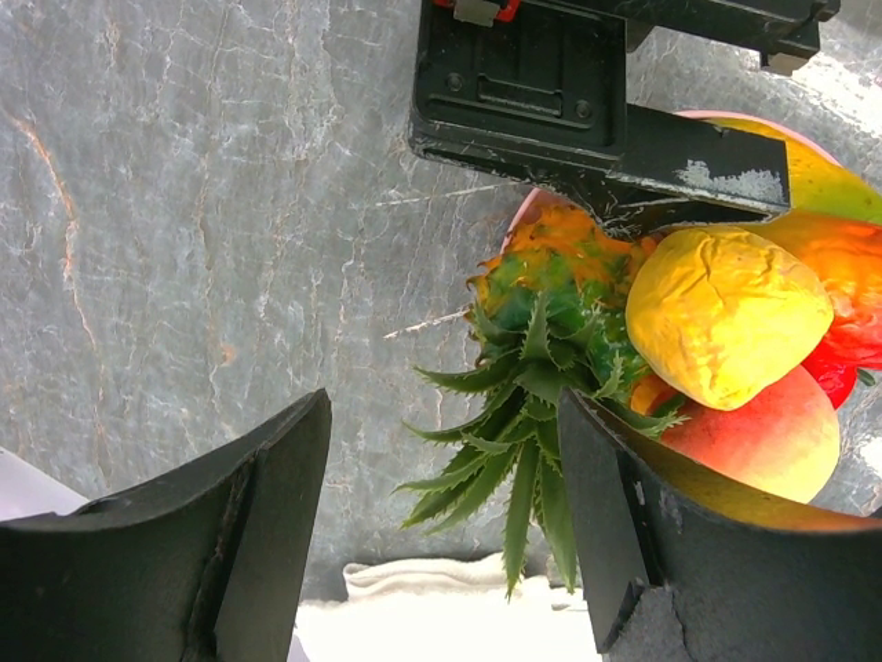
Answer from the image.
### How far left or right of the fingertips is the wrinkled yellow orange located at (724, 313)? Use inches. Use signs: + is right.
3.5

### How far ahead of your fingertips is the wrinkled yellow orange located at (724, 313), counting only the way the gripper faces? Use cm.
3.4

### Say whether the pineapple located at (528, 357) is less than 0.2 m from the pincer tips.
Yes

